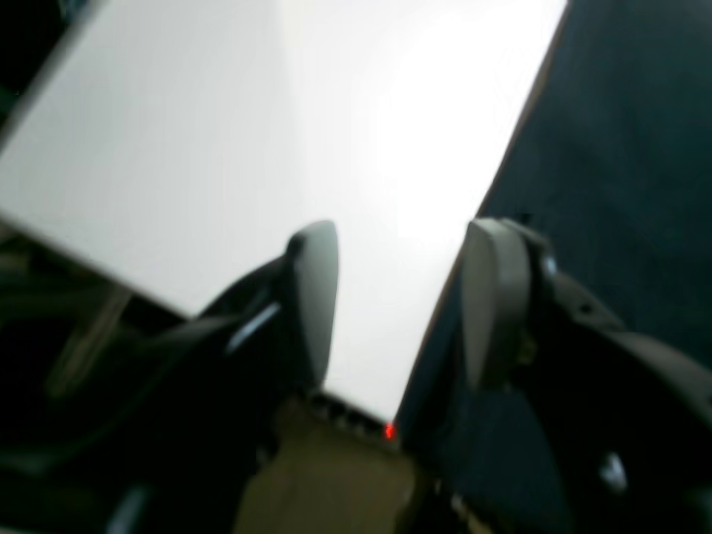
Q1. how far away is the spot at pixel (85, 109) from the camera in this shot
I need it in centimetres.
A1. 20.7 centimetres

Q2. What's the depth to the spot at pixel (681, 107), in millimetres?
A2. 216 millimetres

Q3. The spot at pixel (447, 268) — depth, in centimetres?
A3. 20.0 centimetres

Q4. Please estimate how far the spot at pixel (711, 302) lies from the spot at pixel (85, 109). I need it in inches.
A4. 13.3 inches

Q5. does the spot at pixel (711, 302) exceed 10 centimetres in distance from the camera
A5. Yes

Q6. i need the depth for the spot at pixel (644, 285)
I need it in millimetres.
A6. 203 millimetres

